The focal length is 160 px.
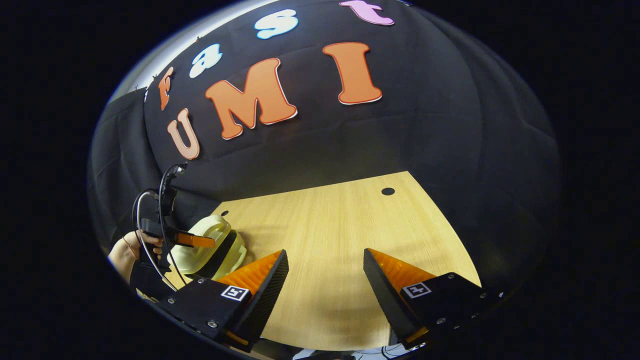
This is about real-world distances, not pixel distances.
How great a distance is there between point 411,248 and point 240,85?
84.4 centimetres

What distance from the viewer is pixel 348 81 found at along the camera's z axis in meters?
0.446

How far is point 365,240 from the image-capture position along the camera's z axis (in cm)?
42.8

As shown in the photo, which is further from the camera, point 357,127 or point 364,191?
point 364,191

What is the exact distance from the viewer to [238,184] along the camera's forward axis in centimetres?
78.3

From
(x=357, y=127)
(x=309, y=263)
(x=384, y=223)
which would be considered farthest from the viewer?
(x=357, y=127)

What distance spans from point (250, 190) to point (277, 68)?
2.208ft

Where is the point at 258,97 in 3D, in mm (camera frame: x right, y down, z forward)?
(-233, -369, 489)

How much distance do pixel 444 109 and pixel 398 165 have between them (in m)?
0.371

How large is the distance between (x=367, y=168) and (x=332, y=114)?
0.300 m

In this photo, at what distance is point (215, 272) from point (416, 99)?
3.072 ft

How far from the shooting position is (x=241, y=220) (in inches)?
26.91

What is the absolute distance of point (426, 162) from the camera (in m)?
0.614

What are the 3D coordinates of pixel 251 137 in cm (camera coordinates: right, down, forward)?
(-29.0, -22.2, 60.5)

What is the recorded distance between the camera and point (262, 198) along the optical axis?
0.819 meters

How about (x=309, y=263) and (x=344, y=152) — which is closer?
(x=309, y=263)

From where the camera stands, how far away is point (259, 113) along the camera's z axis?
0.534 meters

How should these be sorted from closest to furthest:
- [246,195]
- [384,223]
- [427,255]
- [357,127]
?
[427,255]
[384,223]
[357,127]
[246,195]

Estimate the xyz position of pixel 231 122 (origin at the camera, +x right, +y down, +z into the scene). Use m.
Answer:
(-0.376, -0.295, 0.556)

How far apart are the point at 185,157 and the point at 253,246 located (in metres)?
0.712

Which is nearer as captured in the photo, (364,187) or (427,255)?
(427,255)

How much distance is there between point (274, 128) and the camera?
577 millimetres

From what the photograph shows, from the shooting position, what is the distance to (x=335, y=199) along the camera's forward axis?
2.130 feet
